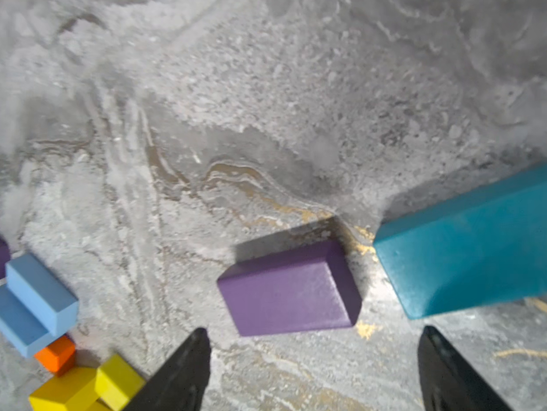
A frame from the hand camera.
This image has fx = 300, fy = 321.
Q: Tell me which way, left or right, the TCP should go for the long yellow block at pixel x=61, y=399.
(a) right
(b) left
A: b
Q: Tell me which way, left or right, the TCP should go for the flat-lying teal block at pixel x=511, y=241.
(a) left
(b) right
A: b
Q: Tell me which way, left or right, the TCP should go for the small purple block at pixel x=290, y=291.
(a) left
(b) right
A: a
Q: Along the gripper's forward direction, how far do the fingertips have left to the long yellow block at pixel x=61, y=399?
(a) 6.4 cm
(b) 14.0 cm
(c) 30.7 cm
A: a
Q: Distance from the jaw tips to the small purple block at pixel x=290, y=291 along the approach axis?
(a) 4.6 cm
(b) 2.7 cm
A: b
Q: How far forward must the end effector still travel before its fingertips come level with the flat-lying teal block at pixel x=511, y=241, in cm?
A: 0.6 cm
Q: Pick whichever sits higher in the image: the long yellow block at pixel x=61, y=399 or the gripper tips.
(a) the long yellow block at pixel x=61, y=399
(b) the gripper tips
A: b
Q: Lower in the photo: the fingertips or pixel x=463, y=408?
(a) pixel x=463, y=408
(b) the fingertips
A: a
